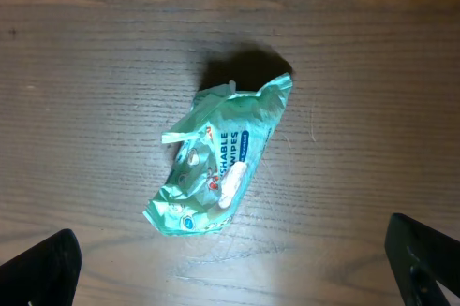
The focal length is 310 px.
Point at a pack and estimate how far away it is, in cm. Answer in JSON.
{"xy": [217, 161], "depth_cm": 16.0}
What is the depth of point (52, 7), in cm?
17.8
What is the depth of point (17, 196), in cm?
25.0
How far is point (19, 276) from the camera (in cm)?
7.0
